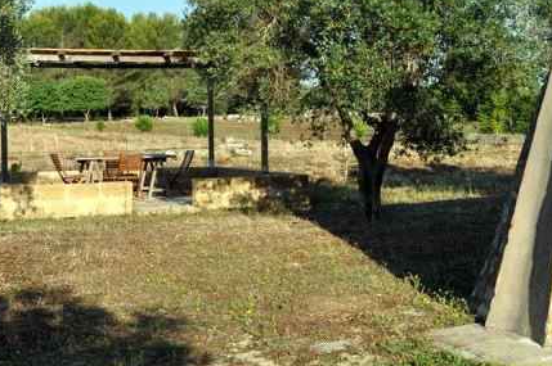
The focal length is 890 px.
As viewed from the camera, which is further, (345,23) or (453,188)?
(453,188)

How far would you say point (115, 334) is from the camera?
7.02 m

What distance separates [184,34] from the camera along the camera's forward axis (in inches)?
587

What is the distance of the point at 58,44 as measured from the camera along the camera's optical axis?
58.1 metres

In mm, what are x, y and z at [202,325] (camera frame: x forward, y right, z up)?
(7145, -543, -1094)

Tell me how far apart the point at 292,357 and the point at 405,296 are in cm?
204

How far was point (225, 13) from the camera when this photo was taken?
13.8 m

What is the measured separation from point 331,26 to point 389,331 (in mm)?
6298

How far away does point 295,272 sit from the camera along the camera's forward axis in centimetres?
917

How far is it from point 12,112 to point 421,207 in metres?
6.52

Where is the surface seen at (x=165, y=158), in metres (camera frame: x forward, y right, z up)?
(18.44, -2.17, 0.52)

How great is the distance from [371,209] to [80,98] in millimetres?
31940

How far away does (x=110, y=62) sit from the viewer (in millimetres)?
18820

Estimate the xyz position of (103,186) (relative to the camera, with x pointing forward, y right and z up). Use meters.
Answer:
(14.99, -2.73, -0.04)

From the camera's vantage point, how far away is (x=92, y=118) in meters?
48.3

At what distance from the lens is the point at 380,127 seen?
12.9 meters

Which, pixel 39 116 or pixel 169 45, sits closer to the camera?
pixel 39 116

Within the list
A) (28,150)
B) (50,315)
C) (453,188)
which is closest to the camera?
(50,315)

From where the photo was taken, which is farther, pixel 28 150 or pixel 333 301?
pixel 28 150

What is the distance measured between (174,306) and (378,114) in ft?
18.3

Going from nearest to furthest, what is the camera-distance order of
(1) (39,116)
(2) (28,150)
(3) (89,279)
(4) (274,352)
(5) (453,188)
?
(4) (274,352), (3) (89,279), (5) (453,188), (2) (28,150), (1) (39,116)

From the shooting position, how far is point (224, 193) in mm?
15609

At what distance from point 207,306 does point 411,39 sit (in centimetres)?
529
